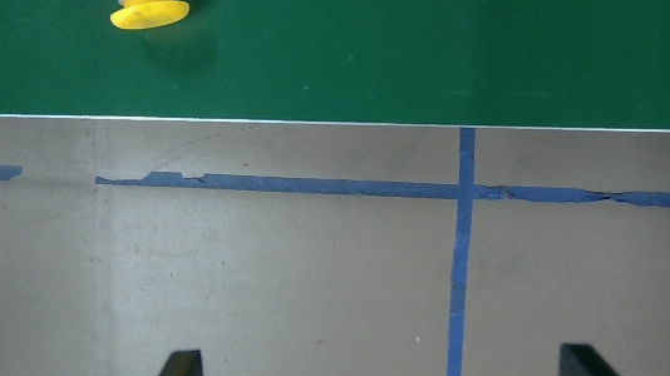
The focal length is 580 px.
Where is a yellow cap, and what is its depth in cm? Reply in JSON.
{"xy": [146, 10], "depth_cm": 28.6}
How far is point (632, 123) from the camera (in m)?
0.300
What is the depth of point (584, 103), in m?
0.301
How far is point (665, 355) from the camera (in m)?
0.388
